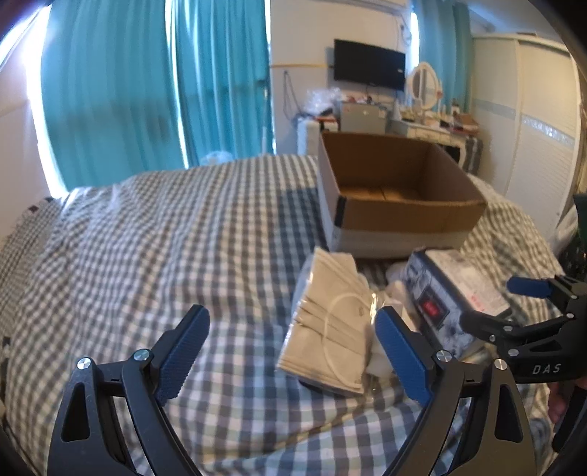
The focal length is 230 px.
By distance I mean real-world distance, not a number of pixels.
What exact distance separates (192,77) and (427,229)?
7.452 ft

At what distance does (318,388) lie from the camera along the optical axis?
0.151 meters

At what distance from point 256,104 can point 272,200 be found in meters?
1.928

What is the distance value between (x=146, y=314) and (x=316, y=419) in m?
0.202

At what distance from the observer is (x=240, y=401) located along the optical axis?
5.52 inches

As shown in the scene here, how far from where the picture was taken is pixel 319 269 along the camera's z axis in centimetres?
16.5

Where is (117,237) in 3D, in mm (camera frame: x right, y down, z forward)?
(-288, -3, 292)

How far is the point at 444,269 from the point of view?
0.592ft

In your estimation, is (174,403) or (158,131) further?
(158,131)

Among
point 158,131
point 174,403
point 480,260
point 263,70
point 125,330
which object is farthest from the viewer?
point 263,70

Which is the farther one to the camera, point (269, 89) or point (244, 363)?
point (269, 89)

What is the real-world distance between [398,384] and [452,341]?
0.196 ft

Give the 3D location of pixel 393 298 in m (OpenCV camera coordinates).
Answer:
(0.099, 0.059, 0.205)

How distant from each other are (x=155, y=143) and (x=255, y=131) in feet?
3.114

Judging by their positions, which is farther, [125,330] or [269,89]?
[269,89]

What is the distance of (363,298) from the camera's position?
189 millimetres

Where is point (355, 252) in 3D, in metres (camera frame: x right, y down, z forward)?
(0.073, 0.016, 0.260)

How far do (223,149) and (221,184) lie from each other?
73.20 inches

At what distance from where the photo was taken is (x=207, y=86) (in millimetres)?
1658

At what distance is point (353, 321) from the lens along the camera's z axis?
0.170m

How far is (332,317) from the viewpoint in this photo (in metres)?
0.156

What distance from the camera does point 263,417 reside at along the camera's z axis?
0.129 metres

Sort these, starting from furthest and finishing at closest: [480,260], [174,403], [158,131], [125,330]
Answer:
1. [158,131]
2. [480,260]
3. [125,330]
4. [174,403]
